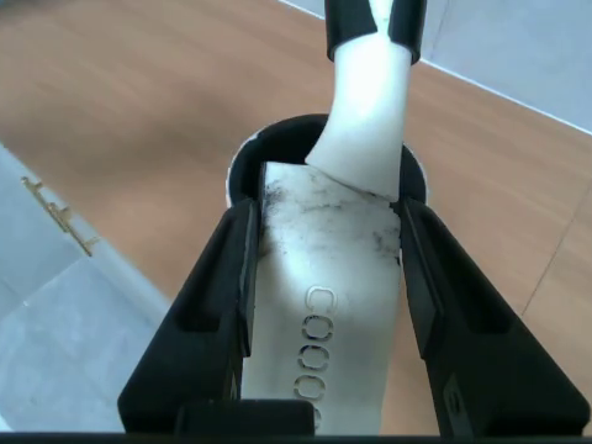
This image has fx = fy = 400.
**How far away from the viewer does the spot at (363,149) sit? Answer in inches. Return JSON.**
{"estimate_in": 5.2}

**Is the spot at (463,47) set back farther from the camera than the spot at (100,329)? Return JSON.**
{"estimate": false}

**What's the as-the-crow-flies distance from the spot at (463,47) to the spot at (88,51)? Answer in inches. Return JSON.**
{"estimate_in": 27.2}

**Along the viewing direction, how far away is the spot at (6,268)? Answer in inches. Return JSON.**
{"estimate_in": 44.9}

